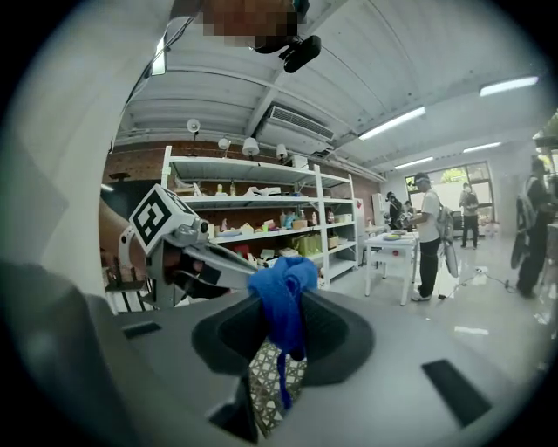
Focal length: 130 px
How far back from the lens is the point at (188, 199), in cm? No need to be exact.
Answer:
~108 cm
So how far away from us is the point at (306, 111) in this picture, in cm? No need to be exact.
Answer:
~178 cm
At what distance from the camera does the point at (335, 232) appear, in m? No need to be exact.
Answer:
~2.89 m
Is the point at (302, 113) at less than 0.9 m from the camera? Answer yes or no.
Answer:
no
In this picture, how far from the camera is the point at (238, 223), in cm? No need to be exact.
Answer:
~190 cm
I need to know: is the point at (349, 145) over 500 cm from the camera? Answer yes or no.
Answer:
no
